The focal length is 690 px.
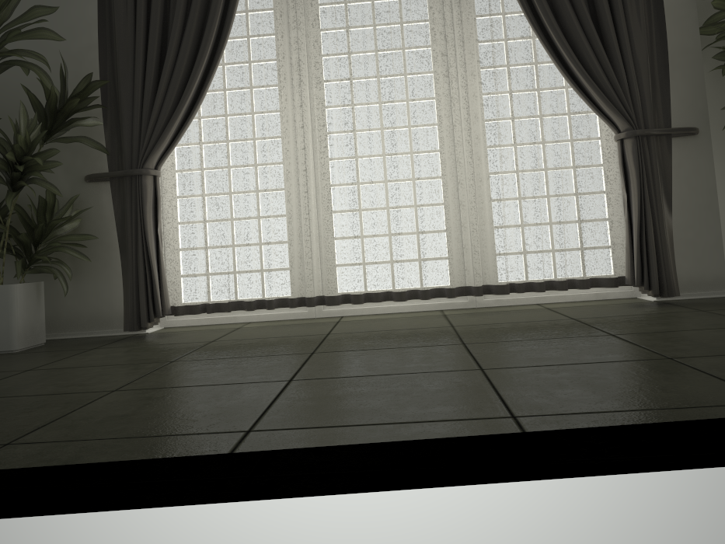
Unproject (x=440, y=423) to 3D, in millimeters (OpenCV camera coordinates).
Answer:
(177, 341, 1601)

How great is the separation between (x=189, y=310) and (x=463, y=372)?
2.31 m

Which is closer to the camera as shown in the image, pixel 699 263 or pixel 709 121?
pixel 699 263

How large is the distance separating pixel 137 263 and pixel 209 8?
5.05 ft

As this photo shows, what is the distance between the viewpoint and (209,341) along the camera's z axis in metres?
3.50

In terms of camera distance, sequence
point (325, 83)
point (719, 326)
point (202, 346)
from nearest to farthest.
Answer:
point (719, 326), point (202, 346), point (325, 83)

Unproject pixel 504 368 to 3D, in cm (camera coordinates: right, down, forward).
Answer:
(45, 30, 222)

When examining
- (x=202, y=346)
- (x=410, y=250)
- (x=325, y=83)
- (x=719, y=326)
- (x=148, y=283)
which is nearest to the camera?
(x=719, y=326)

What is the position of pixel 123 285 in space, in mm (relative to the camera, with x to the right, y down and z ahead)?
(-1383, 78, 3989)

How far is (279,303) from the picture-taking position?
410 cm

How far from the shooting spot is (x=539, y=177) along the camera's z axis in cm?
391

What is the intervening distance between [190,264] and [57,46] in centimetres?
162

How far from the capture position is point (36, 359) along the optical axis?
3.26 meters

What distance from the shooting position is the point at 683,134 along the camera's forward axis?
3.94 metres

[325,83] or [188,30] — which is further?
[325,83]

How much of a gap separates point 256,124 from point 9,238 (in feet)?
5.49

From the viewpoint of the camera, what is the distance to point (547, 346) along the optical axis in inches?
103

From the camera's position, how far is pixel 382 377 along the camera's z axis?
221 centimetres

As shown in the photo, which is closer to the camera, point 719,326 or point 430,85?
point 719,326

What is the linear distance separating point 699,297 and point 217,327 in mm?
2809

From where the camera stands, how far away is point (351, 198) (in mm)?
3961

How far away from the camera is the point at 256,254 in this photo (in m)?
4.09

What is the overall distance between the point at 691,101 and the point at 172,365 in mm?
3221
